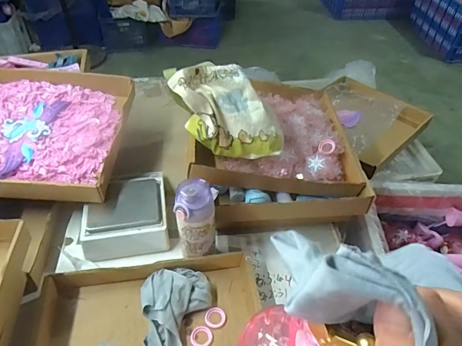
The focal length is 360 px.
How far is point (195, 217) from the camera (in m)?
0.638
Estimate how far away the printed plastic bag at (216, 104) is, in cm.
73.9
